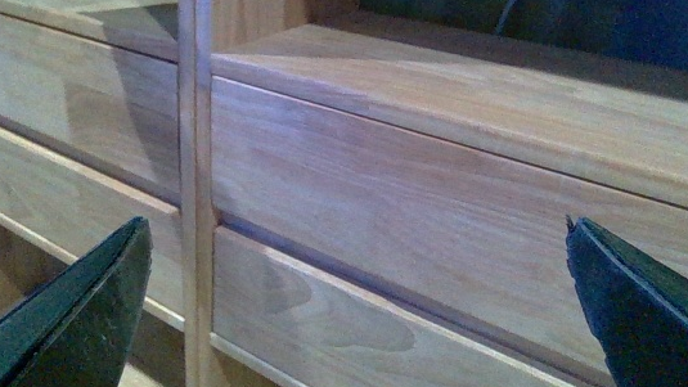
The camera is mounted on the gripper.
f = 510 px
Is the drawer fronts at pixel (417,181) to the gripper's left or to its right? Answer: Right.
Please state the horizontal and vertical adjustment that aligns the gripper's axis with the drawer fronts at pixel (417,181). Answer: 0.068 metres to the right, 0.158 metres down.
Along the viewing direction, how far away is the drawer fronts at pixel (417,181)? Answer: 0.378 metres.
